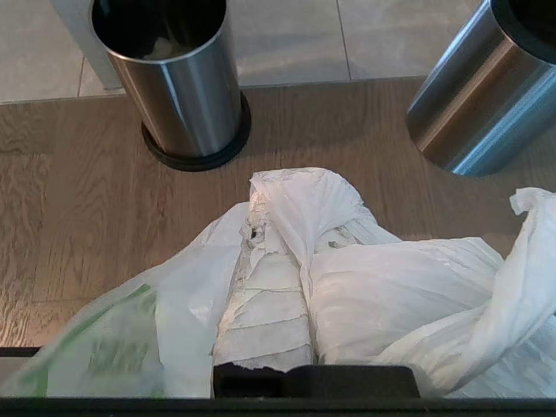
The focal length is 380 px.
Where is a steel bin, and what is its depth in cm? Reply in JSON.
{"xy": [169, 75], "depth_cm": 50.7}
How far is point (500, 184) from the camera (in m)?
0.748
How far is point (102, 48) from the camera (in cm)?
49.5
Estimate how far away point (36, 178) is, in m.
0.762
